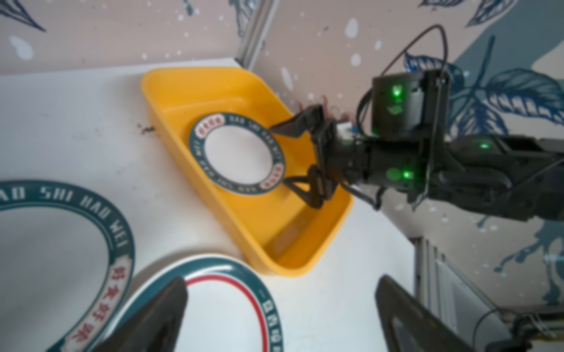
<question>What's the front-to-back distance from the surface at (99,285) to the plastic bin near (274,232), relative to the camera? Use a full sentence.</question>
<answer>How much farther the plastic bin near (274,232) is than the surface at (99,285) from the camera: 13.8 cm.</answer>
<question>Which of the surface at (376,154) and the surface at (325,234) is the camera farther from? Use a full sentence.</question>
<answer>When the surface at (376,154) and the surface at (325,234) are compared by camera distance, the farther is the surface at (325,234).</answer>
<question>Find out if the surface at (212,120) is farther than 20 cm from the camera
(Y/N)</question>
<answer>Y</answer>
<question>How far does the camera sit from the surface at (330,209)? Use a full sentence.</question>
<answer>From the look of it, the surface at (330,209) is 38.5 cm from the camera.</answer>
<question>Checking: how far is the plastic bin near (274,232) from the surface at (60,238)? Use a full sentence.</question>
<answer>The actual distance between the plastic bin near (274,232) and the surface at (60,238) is close to 25.3 cm.</answer>
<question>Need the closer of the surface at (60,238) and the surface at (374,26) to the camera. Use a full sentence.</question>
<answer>When the surface at (60,238) and the surface at (374,26) are compared by distance to the camera, the closer is the surface at (60,238).</answer>
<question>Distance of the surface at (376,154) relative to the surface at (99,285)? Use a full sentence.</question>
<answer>In the real scene, the surface at (99,285) and the surface at (376,154) are separated by 32.1 cm, point to point.</answer>
